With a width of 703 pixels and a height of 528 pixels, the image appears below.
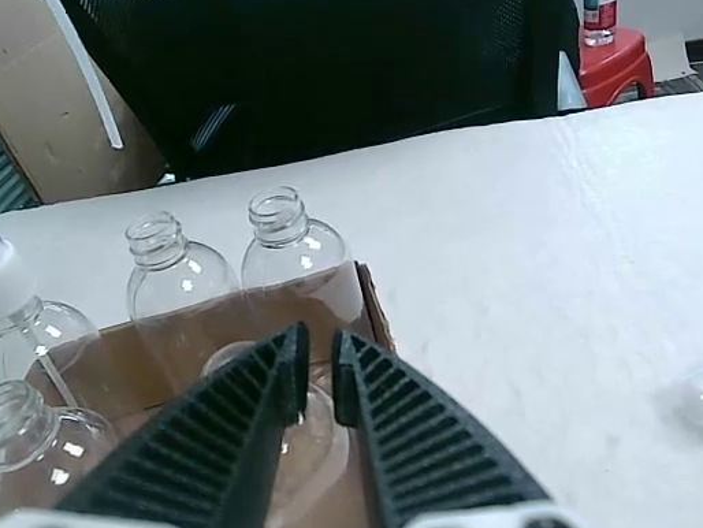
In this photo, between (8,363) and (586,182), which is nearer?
(8,363)

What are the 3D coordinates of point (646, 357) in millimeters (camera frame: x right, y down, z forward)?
(135, 43, 286)

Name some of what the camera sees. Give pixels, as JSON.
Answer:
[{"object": "thin white tube", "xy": [70, 33]}]

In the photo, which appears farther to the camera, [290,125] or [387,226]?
[290,125]

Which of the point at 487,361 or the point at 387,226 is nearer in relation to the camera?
the point at 487,361

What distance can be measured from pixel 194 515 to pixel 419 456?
0.034 m

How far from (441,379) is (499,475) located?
21.0 centimetres

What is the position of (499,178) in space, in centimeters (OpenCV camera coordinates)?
(10.3, -6.0, 43.0)

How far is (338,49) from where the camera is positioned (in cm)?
61.6

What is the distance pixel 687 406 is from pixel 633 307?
64 mm

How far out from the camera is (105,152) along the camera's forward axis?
1.752 meters

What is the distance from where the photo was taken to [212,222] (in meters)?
0.464

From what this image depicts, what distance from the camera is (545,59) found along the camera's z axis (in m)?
0.643

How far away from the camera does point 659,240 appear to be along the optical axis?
349 mm

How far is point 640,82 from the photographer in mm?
1621

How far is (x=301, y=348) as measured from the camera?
134 millimetres

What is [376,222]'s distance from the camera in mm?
418

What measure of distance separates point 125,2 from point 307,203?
29.3 centimetres
